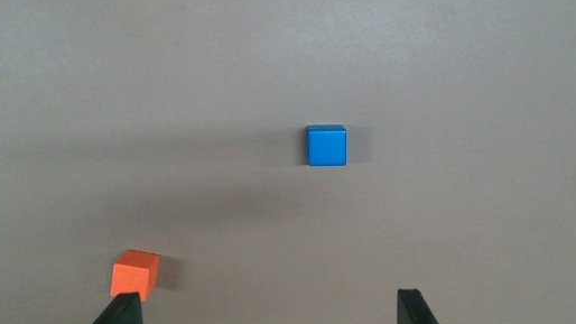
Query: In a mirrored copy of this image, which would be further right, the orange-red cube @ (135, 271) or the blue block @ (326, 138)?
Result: the orange-red cube
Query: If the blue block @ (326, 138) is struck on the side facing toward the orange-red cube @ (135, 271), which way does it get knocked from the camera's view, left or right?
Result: right
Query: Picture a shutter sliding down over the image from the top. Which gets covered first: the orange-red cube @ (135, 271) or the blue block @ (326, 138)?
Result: the blue block
